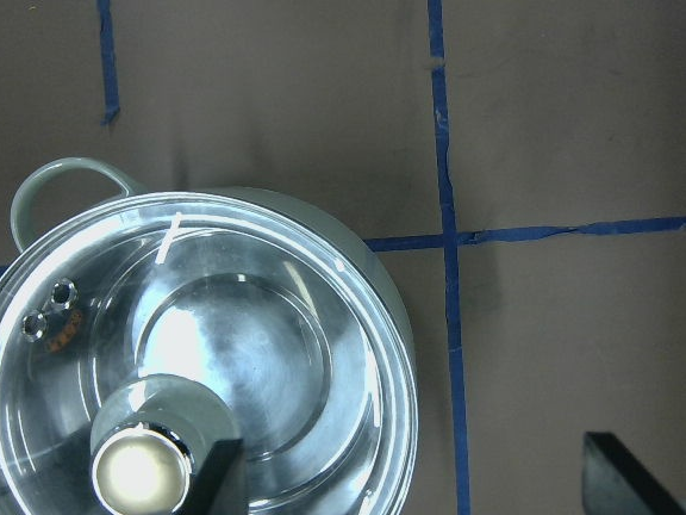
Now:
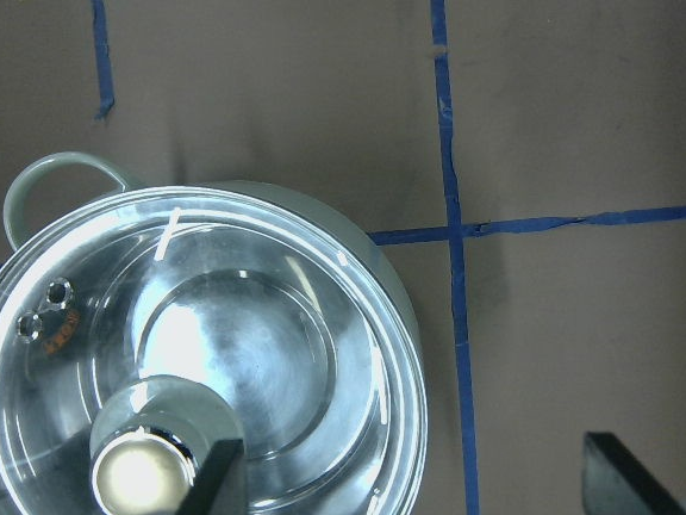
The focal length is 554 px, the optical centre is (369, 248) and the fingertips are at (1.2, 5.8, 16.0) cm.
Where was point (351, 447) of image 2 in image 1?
[345, 449]
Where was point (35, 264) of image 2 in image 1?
[39, 265]
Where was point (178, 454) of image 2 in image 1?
[176, 450]
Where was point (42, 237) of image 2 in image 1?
[47, 240]
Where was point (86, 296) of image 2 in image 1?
[88, 297]
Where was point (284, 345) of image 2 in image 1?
[280, 348]
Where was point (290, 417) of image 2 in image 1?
[285, 419]
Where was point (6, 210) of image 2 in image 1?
[13, 212]
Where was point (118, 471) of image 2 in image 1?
[117, 465]
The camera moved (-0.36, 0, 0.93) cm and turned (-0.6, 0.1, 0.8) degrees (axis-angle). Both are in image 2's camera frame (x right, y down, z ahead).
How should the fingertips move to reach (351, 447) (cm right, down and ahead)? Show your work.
In image 1: (345, 449)
Lens distortion: small
Without the rotation = (345, 449) rotated by (0.6, -0.1, -0.8) degrees = (347, 443)
Disparity in x = 347 − 351 = -4 px, too small to triangulate
Depth ≈ 36.7 cm
Right of the camera = (x − centre x) × depth / focal length = (351 − 369) × 36.7 / 554 = -1.2 cm
Down from the camera = (y − centre y) × depth / focal length = (447 − 248) × 36.7 / 554 = 13.2 cm
Offset = (right, down, depth) − fingertips = (-1.2, 13.2, 36.7) − (1.2, 5.8, 16.0) = (-2.4, 7.4, 20.7) cm
Would the fingertips close on that exact spot? no
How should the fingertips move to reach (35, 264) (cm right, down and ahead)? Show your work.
In image 1: (39, 265)
Lens distortion: small
Without the rotation = (39, 265) rotated by (0.6, -0.1, -0.8) degrees = (38, 264)
Disparity in x = 38 − 35 = 3 px, too small to triangulate
Depth ≈ 27.7 cm
Right of the camera = (x − centre x) × depth / focal length = (35 − 369) × 27.7 / 554 = -16.7 cm
Down from the camera = (y − centre y) × depth / focal length = (264 − 248) × 27.7 / 554 = 0.8 cm
Offset = (right, down, depth) − fingertips = (-16.7, 0.8, 27.7) − (1.2, 5.8, 16.0) = (-17.9, -5.0, 11.7) cm
Would the fingertips close on that exact spot? no
